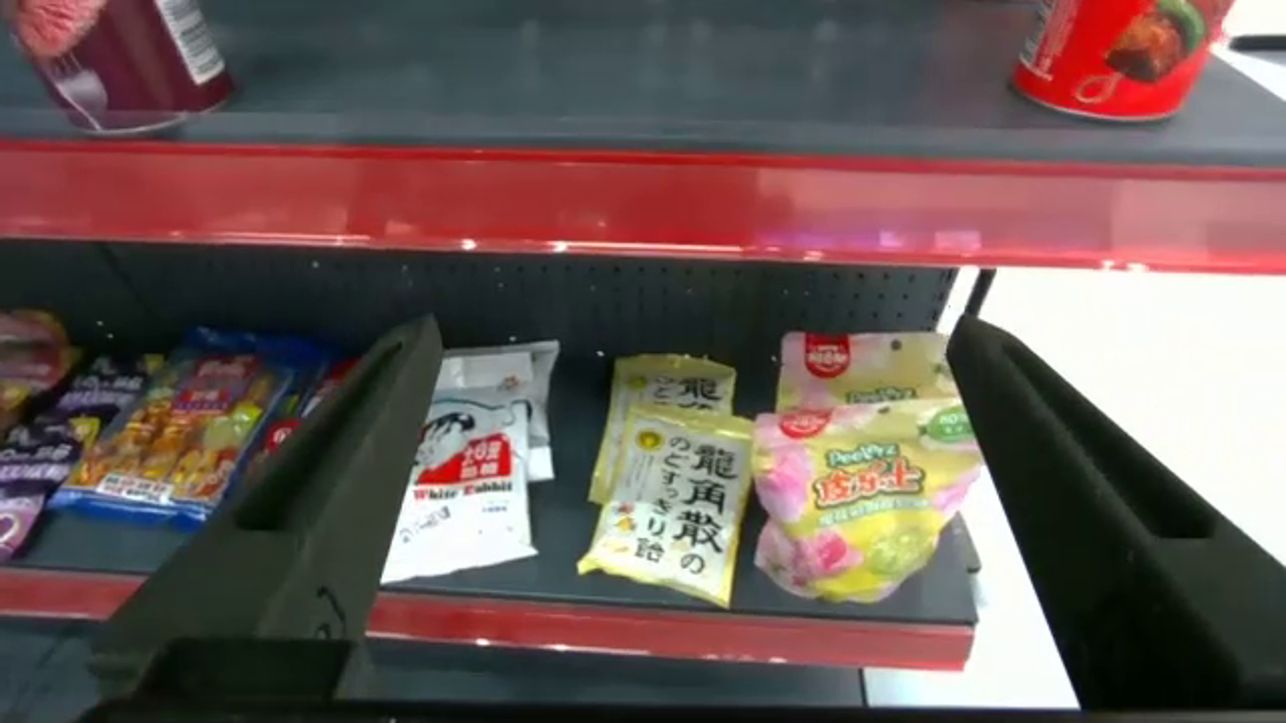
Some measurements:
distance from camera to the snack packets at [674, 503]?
about 60.7 cm
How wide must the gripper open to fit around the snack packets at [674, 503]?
about 12.5 cm
